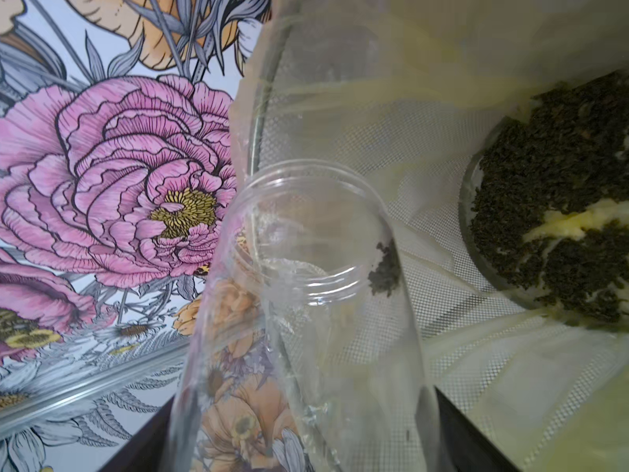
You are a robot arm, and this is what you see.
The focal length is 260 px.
point (52, 290) depth estimate - 0.360 meters.
point (16, 249) depth estimate - 0.296 meters.
point (577, 112) depth estimate - 0.236 meters.
